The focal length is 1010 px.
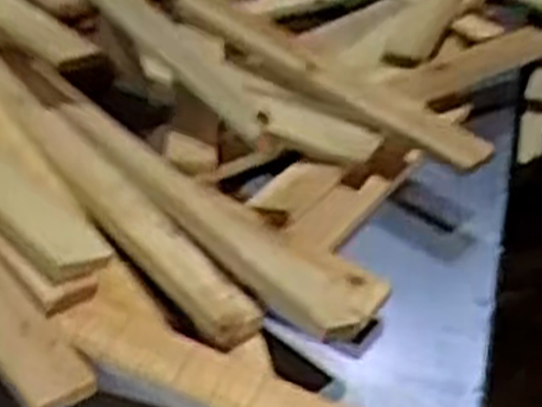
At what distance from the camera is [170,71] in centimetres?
109.4

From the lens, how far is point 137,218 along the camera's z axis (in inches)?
34.77

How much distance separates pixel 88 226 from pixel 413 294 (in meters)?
0.338

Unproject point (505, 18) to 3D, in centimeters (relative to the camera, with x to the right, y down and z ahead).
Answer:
(32.1, -25.3, 141.5)

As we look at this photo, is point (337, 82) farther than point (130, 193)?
Yes

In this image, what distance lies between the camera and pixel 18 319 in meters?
0.735

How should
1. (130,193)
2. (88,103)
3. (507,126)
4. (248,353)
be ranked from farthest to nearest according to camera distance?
1. (507,126)
2. (88,103)
3. (130,193)
4. (248,353)

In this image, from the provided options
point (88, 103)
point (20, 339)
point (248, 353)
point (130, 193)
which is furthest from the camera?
point (88, 103)

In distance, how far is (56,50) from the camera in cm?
99.4

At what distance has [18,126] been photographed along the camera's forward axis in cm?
94.6

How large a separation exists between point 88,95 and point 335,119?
26.4 centimetres

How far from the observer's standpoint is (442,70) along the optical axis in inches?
48.38

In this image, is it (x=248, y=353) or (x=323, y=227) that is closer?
(x=248, y=353)

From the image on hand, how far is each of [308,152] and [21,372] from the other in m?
0.453

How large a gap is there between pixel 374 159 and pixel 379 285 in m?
0.222

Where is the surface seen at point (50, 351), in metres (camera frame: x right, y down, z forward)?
(-0.158, 0.107, 0.719)

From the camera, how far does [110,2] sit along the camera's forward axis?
1.044m

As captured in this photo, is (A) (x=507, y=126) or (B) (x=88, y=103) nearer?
(B) (x=88, y=103)

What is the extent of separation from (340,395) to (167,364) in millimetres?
164

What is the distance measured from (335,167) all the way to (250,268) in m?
0.213

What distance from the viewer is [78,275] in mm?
778

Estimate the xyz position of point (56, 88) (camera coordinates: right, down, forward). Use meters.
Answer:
(-0.219, -0.118, 1.024)

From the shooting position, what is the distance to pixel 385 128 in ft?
3.443
